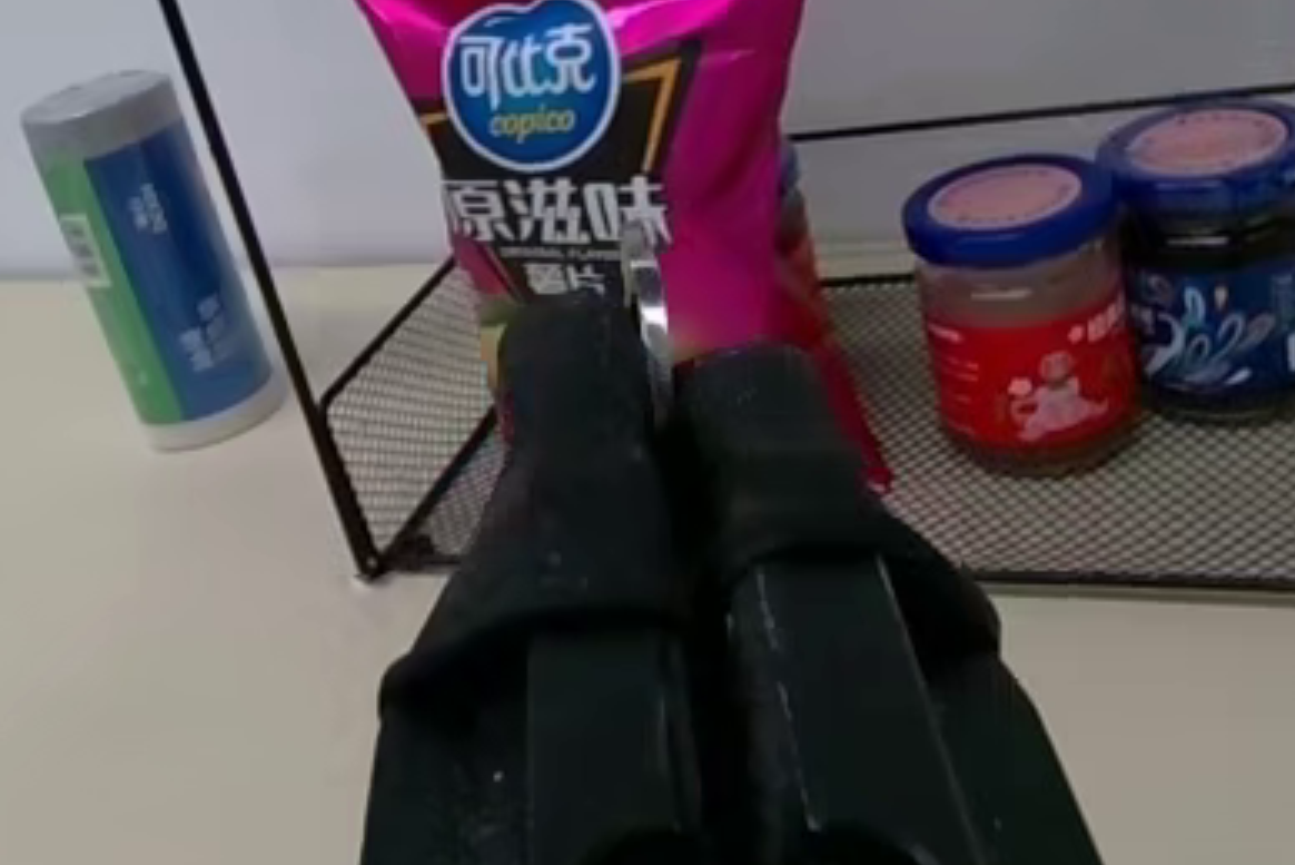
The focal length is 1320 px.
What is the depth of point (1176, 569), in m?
0.334
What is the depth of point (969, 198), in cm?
37.6
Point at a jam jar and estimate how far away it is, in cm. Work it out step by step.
Position in the image: (1012, 232)
Endpoints: (1003, 158), (1040, 469)
Size in the image = √((1040 − 1003)² + (469 − 158)²) = 313 px
Physical size ≈ 9.1 cm
Depth = focal length × physical size ÷ size in the image = 1320 × 9.1 ÷ 313 = 38.4 cm
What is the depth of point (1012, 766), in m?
0.063
